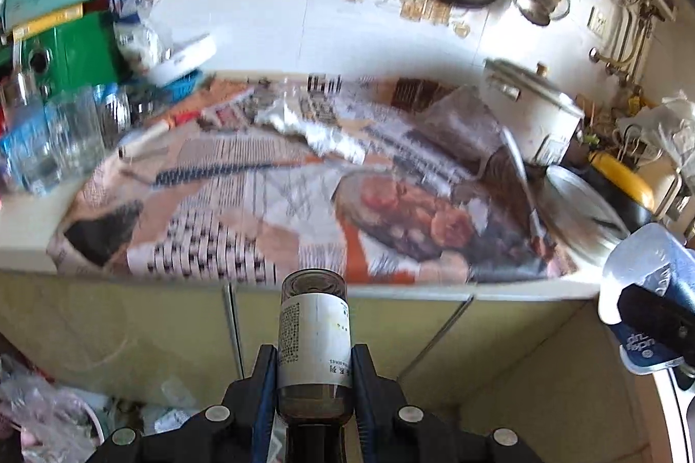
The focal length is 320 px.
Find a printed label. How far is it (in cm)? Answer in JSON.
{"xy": [313, 337], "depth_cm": 10.1}
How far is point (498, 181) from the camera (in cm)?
44.7
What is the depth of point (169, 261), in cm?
28.3
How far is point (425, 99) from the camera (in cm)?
64.4
